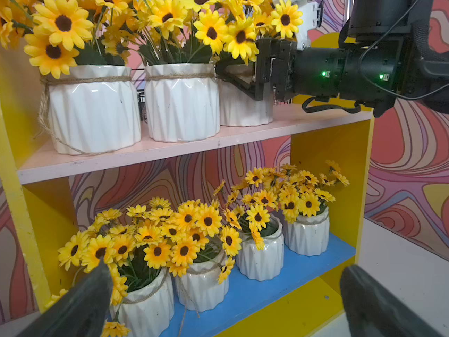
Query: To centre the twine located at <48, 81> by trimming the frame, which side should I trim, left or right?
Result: right
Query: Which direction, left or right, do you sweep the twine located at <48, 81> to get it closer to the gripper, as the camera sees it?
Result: right
